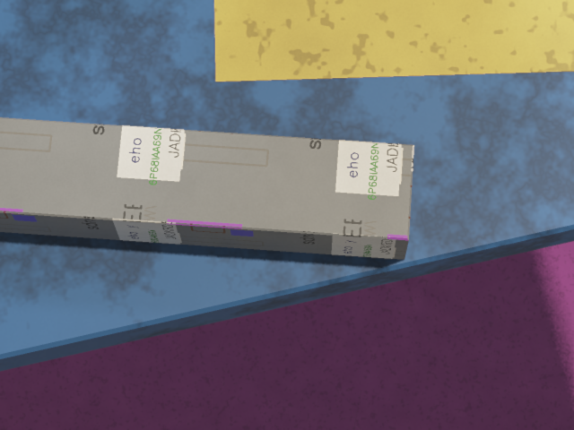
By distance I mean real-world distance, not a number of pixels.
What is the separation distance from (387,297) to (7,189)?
784 millimetres

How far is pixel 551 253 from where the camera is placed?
1.588 meters

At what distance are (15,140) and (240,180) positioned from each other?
11.0cm

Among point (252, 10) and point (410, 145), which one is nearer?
point (410, 145)

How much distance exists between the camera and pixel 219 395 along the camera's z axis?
1554 mm

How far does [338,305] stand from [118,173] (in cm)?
76.1

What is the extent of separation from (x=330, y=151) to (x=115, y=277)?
0.404 ft

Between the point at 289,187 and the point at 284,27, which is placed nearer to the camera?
the point at 289,187

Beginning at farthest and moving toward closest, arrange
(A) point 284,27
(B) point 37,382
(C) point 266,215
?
1. (B) point 37,382
2. (A) point 284,27
3. (C) point 266,215

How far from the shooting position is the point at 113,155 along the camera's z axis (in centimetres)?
83.5

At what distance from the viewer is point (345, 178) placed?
2.725ft

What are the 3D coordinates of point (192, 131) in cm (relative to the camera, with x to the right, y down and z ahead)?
(-4.5, -4.0, 83.8)

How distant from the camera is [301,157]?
83.4cm

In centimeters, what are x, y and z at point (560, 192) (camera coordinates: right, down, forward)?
(13.5, -1.1, 86.7)

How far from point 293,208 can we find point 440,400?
755 millimetres

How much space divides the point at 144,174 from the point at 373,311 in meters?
0.764

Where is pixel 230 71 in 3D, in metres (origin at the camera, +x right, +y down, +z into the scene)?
(-0.029, -0.073, 0.885)

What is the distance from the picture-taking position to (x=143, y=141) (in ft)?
2.745

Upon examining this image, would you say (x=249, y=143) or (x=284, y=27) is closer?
(x=249, y=143)

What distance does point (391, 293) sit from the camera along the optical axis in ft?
5.179

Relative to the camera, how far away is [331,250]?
0.850 m

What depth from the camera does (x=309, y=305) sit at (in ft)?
5.171

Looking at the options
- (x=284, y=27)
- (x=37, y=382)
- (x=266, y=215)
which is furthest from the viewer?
(x=37, y=382)
